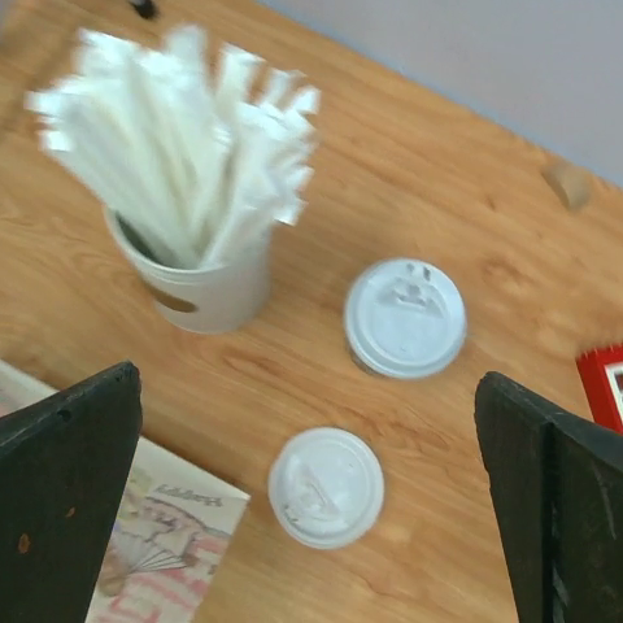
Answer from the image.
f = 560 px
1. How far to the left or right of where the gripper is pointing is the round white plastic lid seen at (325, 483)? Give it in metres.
0.002 m to the right
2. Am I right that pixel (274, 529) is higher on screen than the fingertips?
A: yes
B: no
B
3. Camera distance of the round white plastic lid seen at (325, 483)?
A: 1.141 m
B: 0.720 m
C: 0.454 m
C
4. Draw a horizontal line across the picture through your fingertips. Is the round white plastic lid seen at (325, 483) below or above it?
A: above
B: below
B
